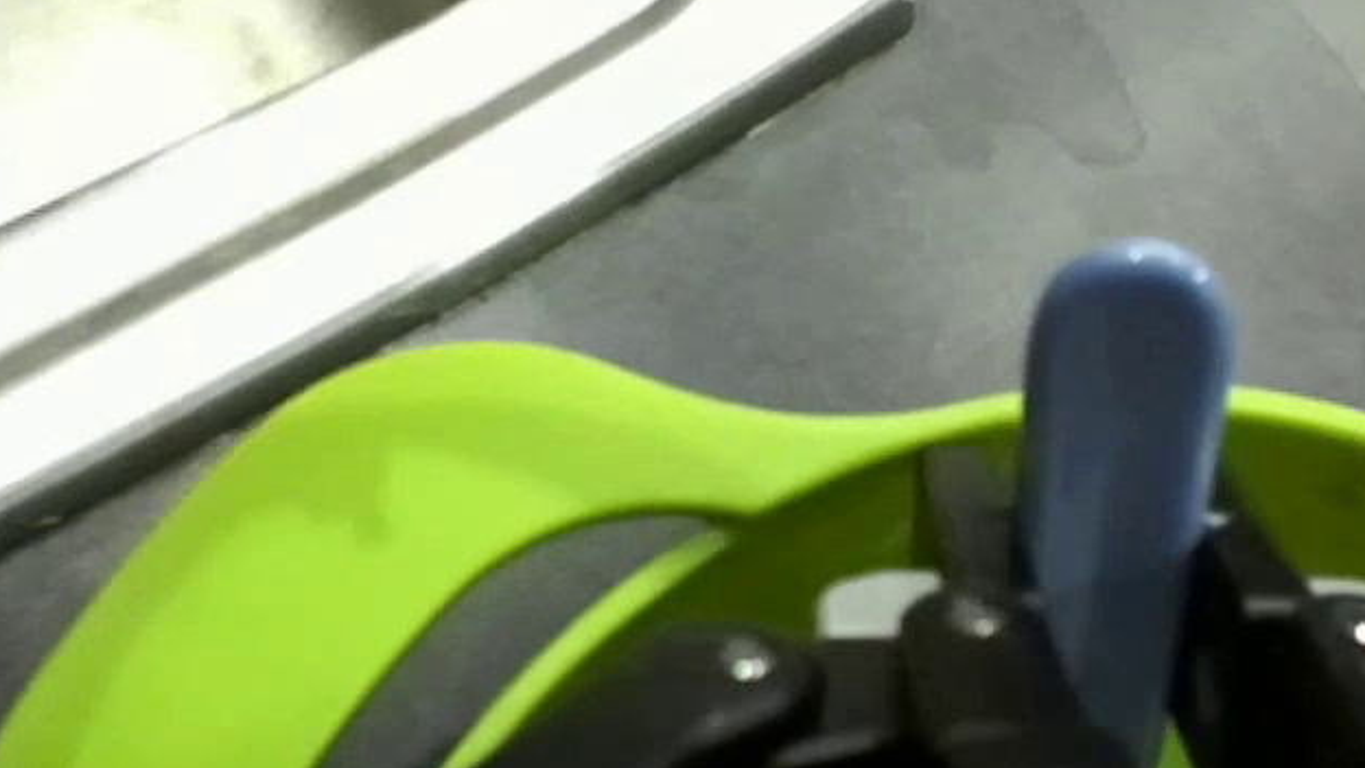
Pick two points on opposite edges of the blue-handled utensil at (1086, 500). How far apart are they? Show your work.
Real size ≈ 1.8 cm
Edges: (1019, 490), (1209, 520)
Size in pixels = √((1209 - 1019)² + (520 - 490)²) = 192 px
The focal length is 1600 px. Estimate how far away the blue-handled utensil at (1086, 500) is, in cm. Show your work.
Distance = focal length · real size / size in pixels = 1600 · 1.8 / 192 = 15.0 cm
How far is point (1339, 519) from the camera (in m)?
0.21
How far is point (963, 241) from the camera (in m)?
0.28
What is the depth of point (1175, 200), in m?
0.28
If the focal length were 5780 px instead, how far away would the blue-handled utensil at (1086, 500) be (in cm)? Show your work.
Distance = focal length · real size / size in pixels = 5780 · 1.8 / 192 = 54.2 cm
